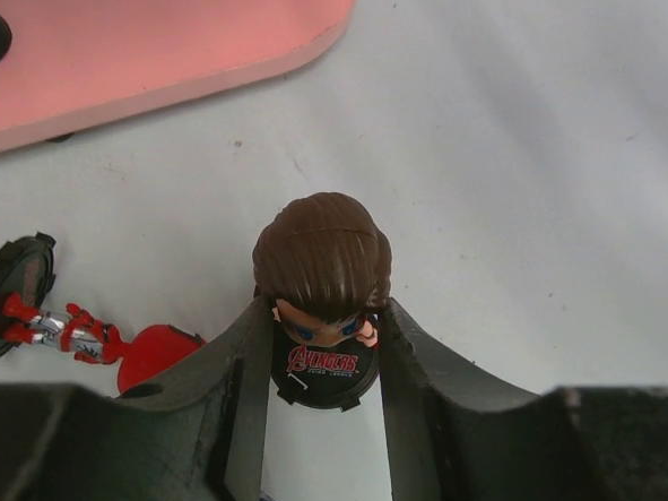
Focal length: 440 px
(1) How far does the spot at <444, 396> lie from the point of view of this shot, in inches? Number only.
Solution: 2.7
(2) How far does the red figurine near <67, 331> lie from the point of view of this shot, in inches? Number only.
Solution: 7.0
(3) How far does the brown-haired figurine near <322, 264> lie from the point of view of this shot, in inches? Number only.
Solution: 4.9
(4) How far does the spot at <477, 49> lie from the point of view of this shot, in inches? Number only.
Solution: 12.3
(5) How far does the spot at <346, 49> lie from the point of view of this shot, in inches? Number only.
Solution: 11.5
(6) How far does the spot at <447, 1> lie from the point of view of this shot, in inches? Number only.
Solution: 12.8
